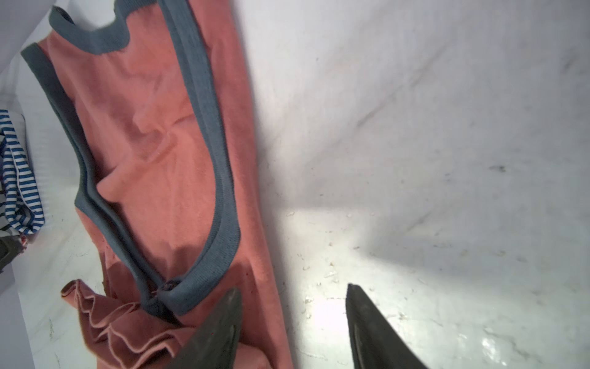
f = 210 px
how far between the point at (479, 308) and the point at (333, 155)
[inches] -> 3.6 in.
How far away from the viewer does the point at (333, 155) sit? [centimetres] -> 11.2 cm.
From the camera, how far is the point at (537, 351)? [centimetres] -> 8.5 cm.
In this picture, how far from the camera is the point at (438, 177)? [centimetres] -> 9.3 cm.
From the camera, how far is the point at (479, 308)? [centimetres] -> 9.2 cm.
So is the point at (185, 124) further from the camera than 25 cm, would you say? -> No.
